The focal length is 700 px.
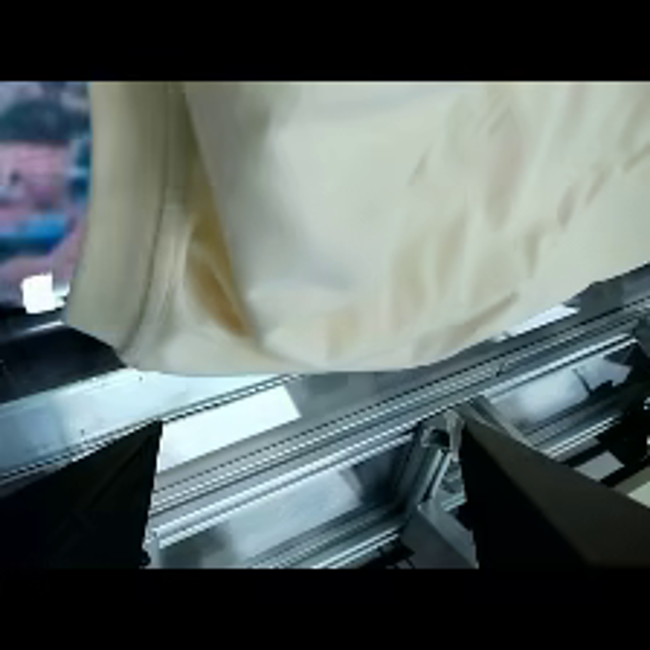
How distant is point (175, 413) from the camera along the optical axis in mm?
311

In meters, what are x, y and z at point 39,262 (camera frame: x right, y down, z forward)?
(-0.089, -0.025, 0.234)

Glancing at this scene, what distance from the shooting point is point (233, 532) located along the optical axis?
41.2 centimetres

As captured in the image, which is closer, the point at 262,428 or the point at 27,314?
the point at 27,314

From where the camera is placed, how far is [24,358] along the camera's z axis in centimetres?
25.3

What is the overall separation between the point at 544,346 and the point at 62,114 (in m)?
0.36

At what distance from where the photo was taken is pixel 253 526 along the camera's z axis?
1.380 feet

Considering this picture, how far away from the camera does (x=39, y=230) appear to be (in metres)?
0.23

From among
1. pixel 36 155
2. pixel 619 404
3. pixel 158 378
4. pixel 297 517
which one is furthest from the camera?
pixel 619 404

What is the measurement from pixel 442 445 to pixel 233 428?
0.14 metres

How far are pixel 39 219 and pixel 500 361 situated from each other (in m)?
0.31

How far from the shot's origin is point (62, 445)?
28.9 cm

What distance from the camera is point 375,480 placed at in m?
0.47

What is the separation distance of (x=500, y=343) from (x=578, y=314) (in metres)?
0.07

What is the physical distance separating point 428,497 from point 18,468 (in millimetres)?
288

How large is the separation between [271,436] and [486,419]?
13.6 centimetres

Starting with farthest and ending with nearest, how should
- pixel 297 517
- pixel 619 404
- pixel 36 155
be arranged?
pixel 619 404 > pixel 297 517 > pixel 36 155

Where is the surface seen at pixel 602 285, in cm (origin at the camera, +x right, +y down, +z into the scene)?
(20.0, -3.4, 46.7)

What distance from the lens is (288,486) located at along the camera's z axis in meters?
0.38

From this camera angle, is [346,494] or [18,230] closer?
[18,230]

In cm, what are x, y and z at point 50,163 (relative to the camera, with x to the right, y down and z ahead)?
(-7.7, -5.3, 21.3)

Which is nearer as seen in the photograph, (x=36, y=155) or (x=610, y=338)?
(x=36, y=155)

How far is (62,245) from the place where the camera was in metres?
0.23
